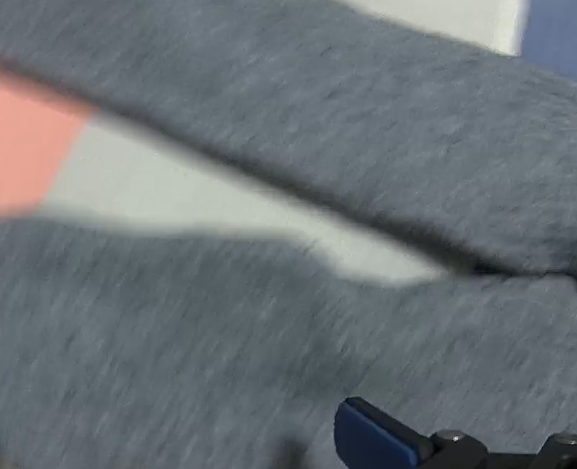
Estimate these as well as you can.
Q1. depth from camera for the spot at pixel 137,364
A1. 17.5 centimetres

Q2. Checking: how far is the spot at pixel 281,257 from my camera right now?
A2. 19.2 centimetres

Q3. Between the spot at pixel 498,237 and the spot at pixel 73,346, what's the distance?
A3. 16.6 centimetres

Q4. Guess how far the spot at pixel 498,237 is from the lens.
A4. 20.1 centimetres

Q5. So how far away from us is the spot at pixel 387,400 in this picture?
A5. 18.0 centimetres

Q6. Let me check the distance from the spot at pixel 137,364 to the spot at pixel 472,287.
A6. 12.8 centimetres

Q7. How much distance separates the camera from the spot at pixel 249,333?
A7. 18.3 centimetres

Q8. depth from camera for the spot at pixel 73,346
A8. 17.4 centimetres

